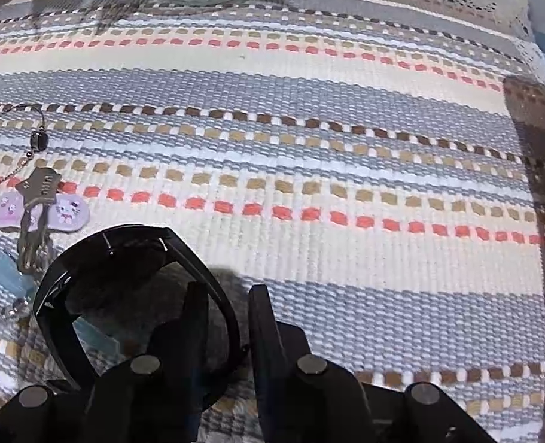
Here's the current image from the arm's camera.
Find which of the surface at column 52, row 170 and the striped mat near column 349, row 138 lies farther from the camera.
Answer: The striped mat near column 349, row 138.
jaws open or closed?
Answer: Partly open
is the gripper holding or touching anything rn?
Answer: One side of a black, ring-shaped band is between its jaws, though it's not clear how firmly it's gripped.
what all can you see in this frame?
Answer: A black ring-shaped band, a metal piece with a thin chain, a light purple piece and a light blue piece on a striped woven fabric, plus black gripper jaws.
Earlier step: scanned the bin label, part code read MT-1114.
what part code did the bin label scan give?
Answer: MT-1114
